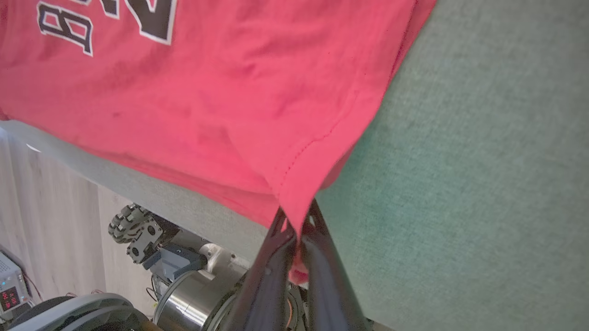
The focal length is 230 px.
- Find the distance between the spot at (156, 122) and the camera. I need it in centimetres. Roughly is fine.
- ~16 centimetres
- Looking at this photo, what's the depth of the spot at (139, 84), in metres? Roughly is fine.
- ~0.17 metres
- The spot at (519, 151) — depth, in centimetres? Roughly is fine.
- ~11 centimetres
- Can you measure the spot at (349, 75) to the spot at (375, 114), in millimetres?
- ~25 millimetres
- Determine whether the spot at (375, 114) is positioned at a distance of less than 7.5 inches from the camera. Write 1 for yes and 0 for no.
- 1
